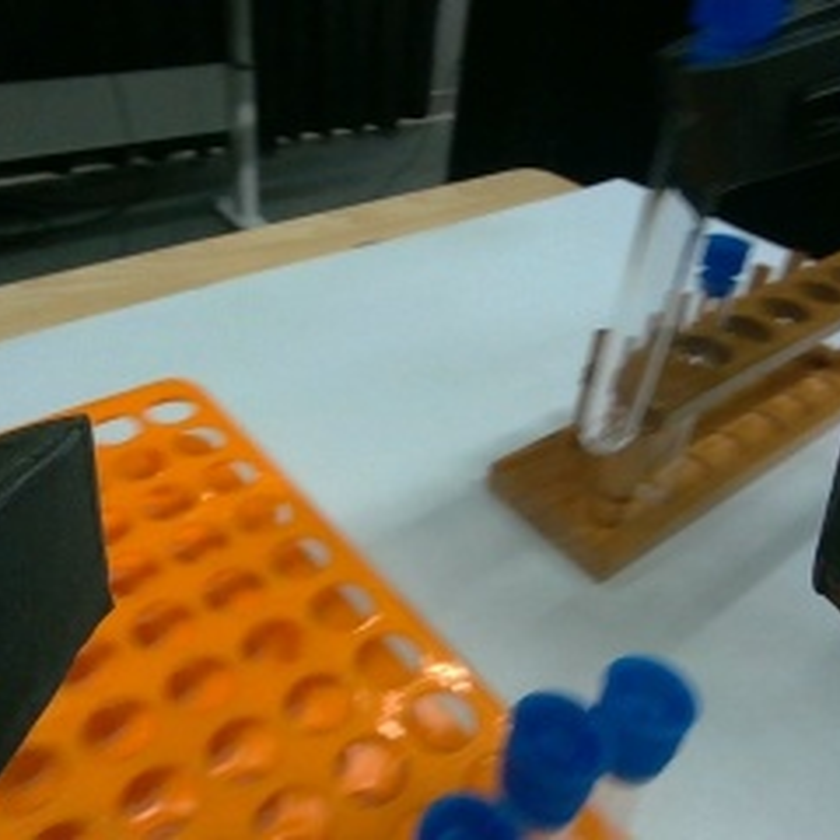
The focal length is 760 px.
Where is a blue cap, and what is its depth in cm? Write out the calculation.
Position in the image: (642, 708)
Edge pixels: (603, 697), (678, 742)
Apparent size = sqrt((678 - 603)^2 + (742 - 697)^2) = 87 px
Physical size ≈ 1.4 cm
Distance = focal length * physical size / apparent size = 760 * 1.4 / 87 = 12.2 cm
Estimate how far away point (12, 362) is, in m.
0.386
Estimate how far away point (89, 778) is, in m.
0.177
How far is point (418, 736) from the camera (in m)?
0.193
